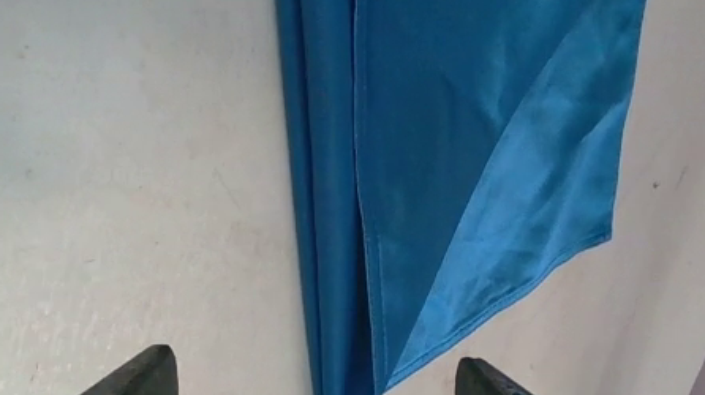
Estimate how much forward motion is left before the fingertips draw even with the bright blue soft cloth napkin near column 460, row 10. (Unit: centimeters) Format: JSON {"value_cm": 16.3}
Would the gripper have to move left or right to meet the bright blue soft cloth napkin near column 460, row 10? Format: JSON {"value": "right"}
